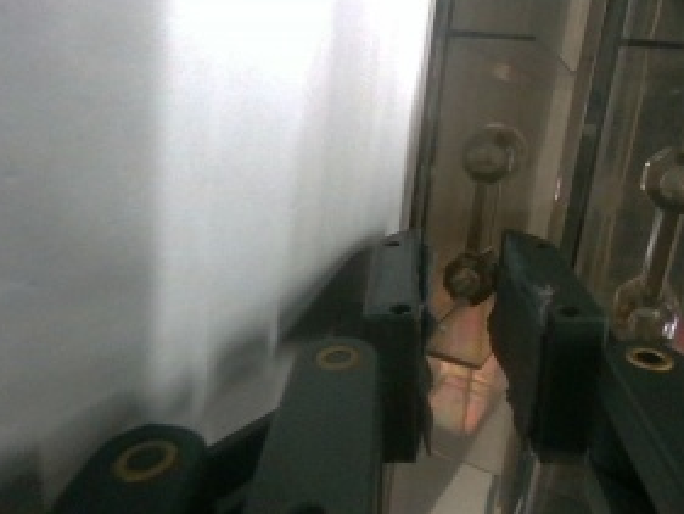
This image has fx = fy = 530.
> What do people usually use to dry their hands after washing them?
A towel
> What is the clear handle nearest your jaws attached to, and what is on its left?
It is attached to a see-through panel, with a bright white surface to the left of that panel.
> The drawer handle at 475,215 — depth (cm)? A rough figure will do. Digits only.
10
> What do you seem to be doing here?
Reaching for a clear handle
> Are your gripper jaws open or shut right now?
Open
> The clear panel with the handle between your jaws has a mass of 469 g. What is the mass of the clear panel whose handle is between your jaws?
The panel has a mass of 469 g.
